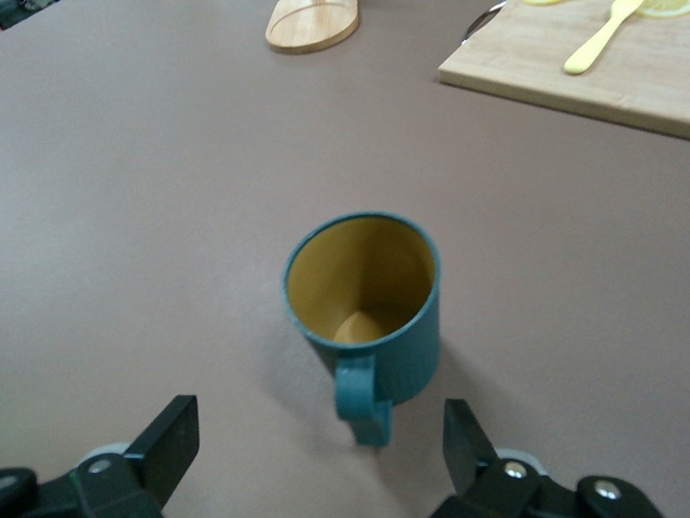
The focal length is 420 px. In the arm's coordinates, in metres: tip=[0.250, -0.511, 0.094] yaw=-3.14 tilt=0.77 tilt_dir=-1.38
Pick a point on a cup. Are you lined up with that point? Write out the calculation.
Cup: at (362, 277)
Spot straight below the gripper: (364, 474)
Offset right in the image: about 0.009 m
Offset up in the image: about 0.111 m
Image right, in the arm's axes = (cos(yaw), sin(yaw)) = (cos(-3.14), sin(-3.14)) = (-1.000, -0.002)
Image up, in the arm's axes = (-sin(yaw), cos(yaw)) = (0.002, -1.000)
Move = offset right * image right + offset up * image up = 0.009 * (-1.000, -0.002) + 0.111 * (0.002, -1.000) = (-0.009, -0.111) m
New position = tip + move = (0.250, -0.511) + (-0.009, -0.111) = (0.241, -0.622) m
Length of the move = sqrt((-0.009)^2 + (-0.111)^2) = 0.111 m
Lined up (within 0.02 m)? 0.111 >= 0.02, so no
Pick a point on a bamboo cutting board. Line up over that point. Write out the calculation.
Bamboo cutting board: at (636, 85)
Spot straight below the gripper: (364, 474)
Offset right in the image: about 0.263 m
Offset up in the image: about 0.303 m
Image right, in the arm's axes = (cos(yaw), sin(yaw)) = (cos(-3.14), sin(-3.14)) = (-1.000, -0.002)
Image up, in the arm's axes = (-sin(yaw), cos(yaw)) = (0.002, -1.000)
Move = offset right * image right + offset up * image up = 0.263 * (-1.000, -0.002) + 0.303 * (0.002, -1.000) = (-0.262, -0.304) m
New position = tip + move = (0.250, -0.511) + (-0.262, -0.304) = (-0.012, -0.815) m
Length of the move = sqrt((-0.262)^2 + (-0.304)^2) = 0.401 m
Already lined up (within 0.02 m)? 0.401 >= 0.02, so no
